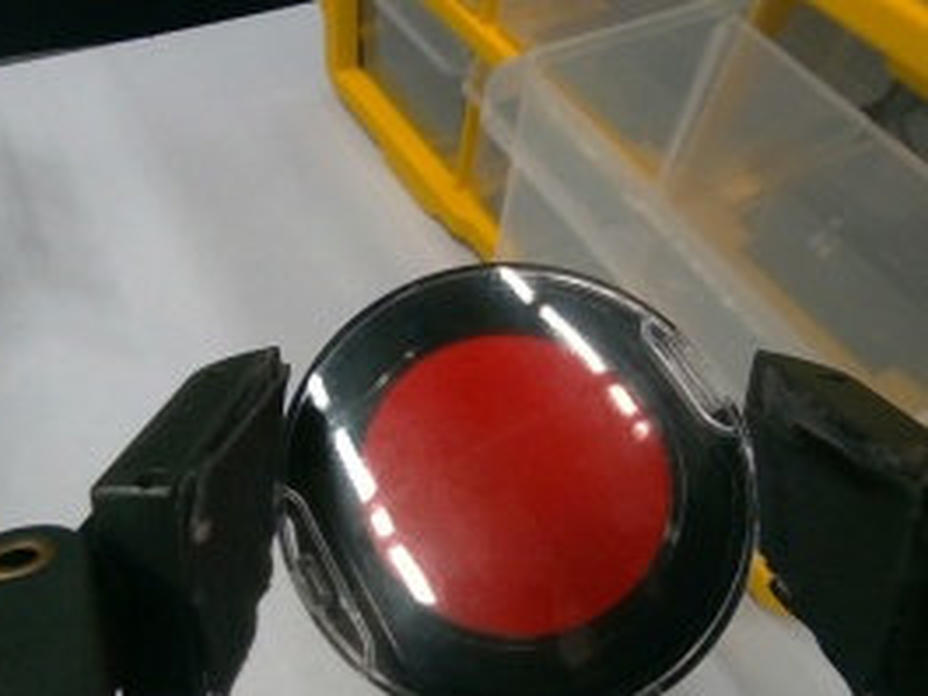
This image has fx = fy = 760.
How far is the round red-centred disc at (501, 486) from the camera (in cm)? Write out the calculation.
Real size ≈ 3.2 cm
Edge pixels: (372, 486), (674, 486)
Apparent size = 674 - 372 = 302 px
Depth = focal length * real size / apparent size = 760 * 3.2 / 302 = 8.1 cm
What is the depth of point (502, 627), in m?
0.08
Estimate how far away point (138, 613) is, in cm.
6.6
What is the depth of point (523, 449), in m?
0.08
